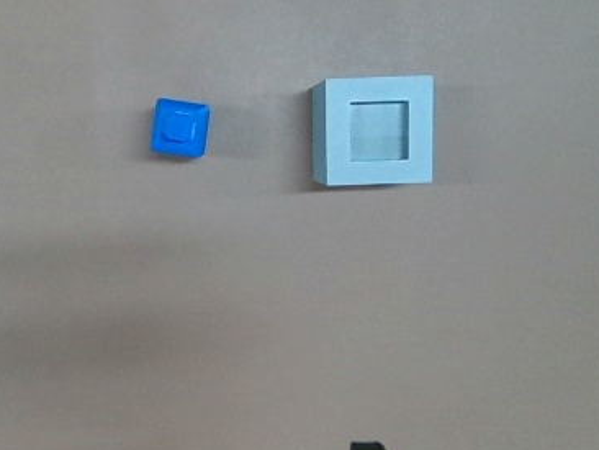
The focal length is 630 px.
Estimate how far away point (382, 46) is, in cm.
59.9
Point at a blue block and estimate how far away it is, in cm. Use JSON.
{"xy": [373, 123], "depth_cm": 54.3}
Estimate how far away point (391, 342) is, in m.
0.636
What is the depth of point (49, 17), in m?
0.600
